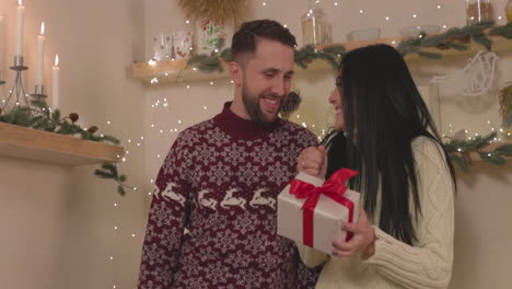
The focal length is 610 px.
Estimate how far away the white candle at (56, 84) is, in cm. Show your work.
Endpoints: (56, 53), (55, 109)
Physical size ≈ 18.3 cm
Apparent size = √((56 - 55)² + (109 - 53)²) = 56 px
Depth = focal length × physical size / apparent size = 610 × 18.3 / 56 = 199.3 cm
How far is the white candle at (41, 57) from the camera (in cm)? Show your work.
Endpoints: (42, 21), (39, 86)
Physical size ≈ 20.5 cm
Apparent size = √((42 - 39)² + (86 - 21)²) = 65 px
Depth = focal length × physical size / apparent size = 610 × 20.5 / 65 = 192.4 cm
